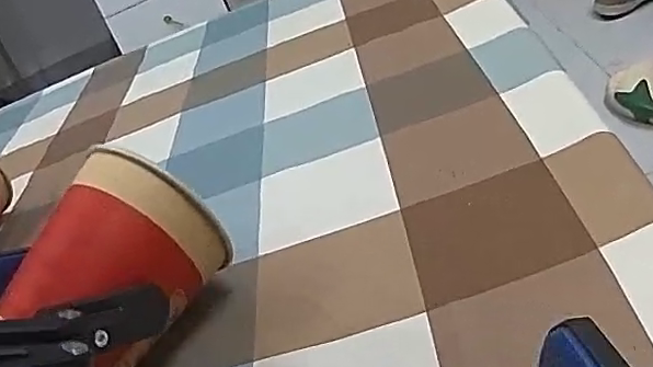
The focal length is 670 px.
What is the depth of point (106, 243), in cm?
23.5
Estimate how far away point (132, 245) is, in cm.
23.8
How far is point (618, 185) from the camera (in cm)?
23.5
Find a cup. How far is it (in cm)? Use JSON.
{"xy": [124, 249], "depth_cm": 23.7}
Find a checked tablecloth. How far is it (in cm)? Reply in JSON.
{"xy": [398, 260], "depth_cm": 25.7}
